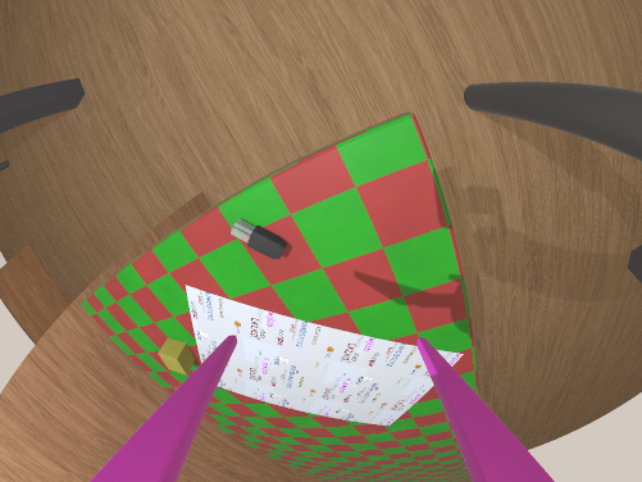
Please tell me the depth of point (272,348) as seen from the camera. 0.272 m from the camera.
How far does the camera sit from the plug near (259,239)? Looks like 0.189 m.
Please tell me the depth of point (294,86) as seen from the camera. Point (294,86) sits about 0.748 m away.
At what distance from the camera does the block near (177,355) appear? I'd say 0.282 m.
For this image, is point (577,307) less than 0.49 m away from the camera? No
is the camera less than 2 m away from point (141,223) Yes
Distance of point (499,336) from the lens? It's about 1.136 m away.
